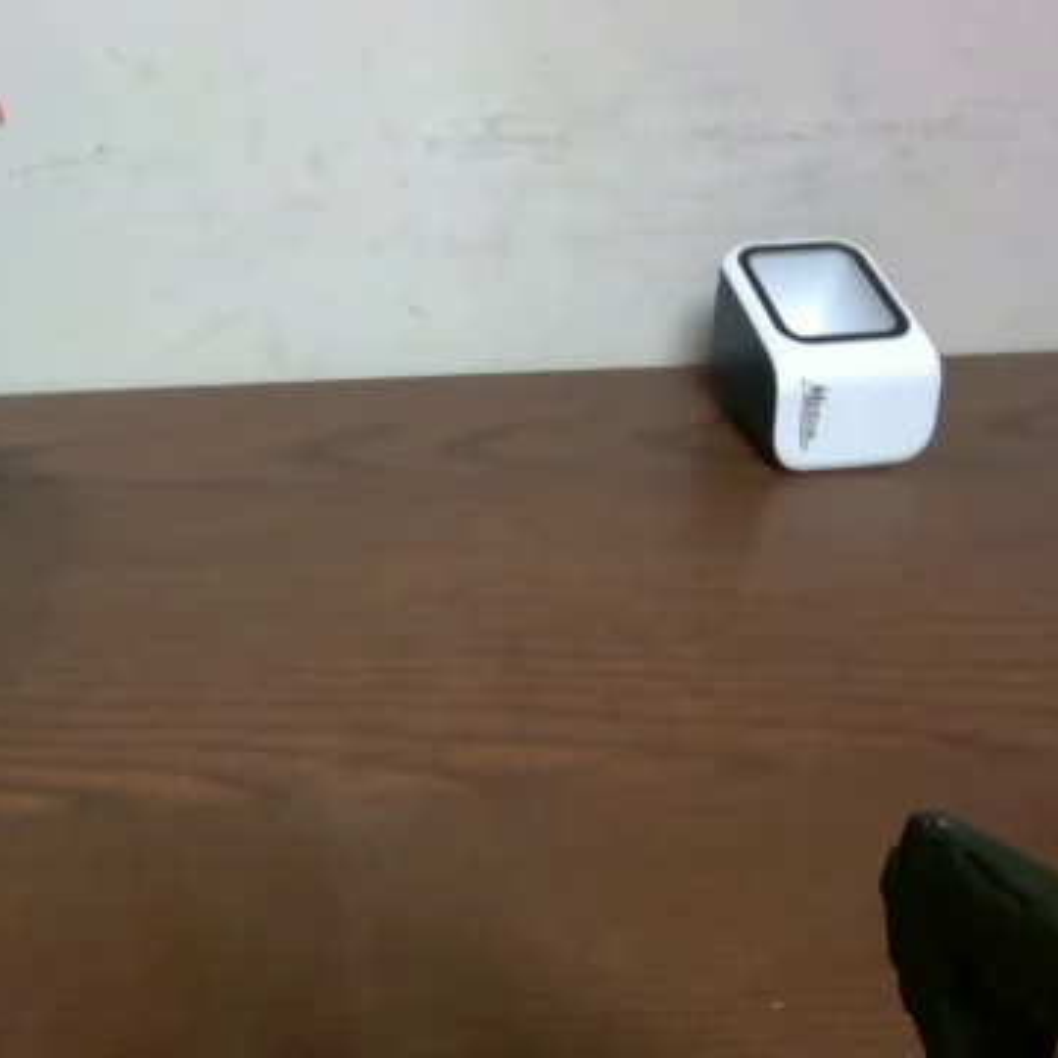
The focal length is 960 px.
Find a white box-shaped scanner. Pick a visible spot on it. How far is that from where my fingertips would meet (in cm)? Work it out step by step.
Where the fingertips would meet: at (408, 869), depth ≈ 9.5 cm
White box-shaped scanner: at (824, 351), depth ≈ 47.6 cm
Ahead = object depth − fingertip depth = 47.6 − 9.5 = 38.1 cm
Right of the fingertips ≈ 20.4 cm
Down from the fingertips ≈ -12.4 cm
Straight-line distance = √(ahead² + right² + down²) = √(38.1² + 20.4² + (-12.4)²) = 45.0 cm
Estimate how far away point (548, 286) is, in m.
0.594
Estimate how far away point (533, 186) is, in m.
0.563
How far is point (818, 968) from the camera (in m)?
0.263
